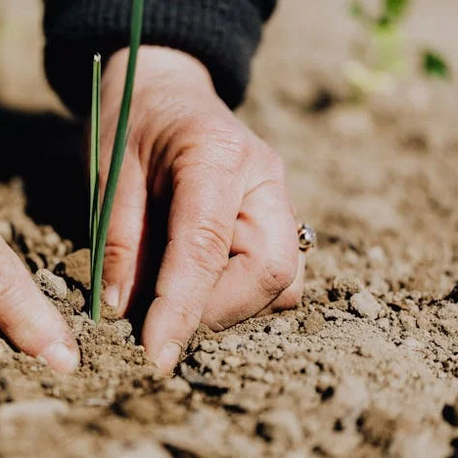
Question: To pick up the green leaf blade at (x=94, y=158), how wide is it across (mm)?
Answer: around 4 mm

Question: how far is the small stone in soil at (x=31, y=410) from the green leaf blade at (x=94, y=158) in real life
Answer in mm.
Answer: around 101 mm

